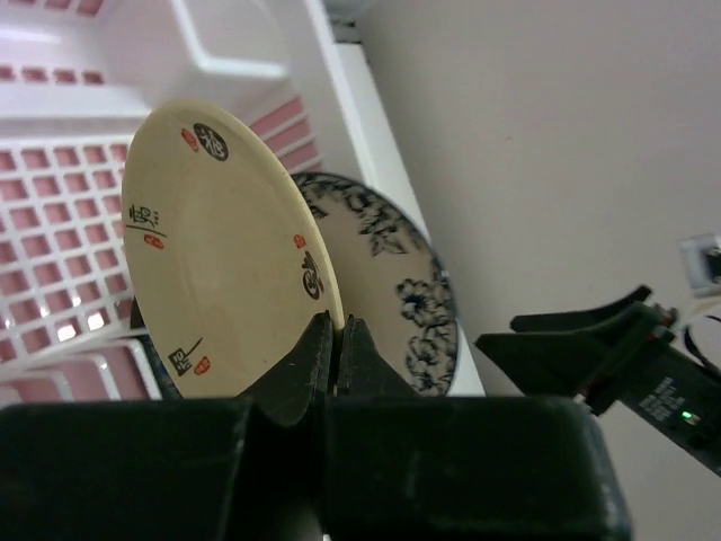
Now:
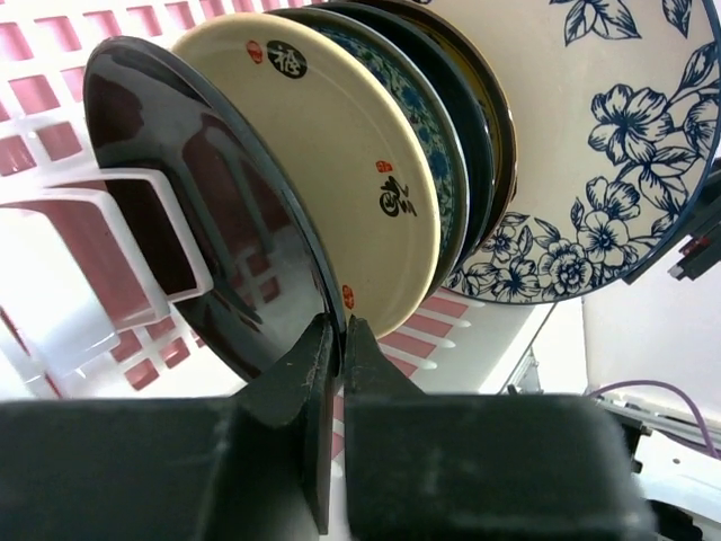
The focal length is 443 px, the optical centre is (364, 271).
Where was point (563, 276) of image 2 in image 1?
hidden
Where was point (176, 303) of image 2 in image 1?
hidden
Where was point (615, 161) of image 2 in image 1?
[419, 326]
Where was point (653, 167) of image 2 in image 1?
[437, 328]
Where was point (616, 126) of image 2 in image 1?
[414, 303]
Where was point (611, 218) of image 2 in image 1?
[427, 364]
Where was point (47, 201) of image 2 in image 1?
[18, 379]
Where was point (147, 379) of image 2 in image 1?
hidden
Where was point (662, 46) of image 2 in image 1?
[418, 258]
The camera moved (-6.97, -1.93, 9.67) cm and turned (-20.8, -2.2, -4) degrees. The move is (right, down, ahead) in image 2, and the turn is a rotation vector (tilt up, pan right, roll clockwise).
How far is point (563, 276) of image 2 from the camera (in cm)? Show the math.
Same point in image 1: hidden, so can't triangulate
Estimated depth ≈ 25.4 cm
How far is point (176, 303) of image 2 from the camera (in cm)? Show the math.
Same point in image 1: hidden, so can't triangulate
Estimated depth ≈ 21.9 cm
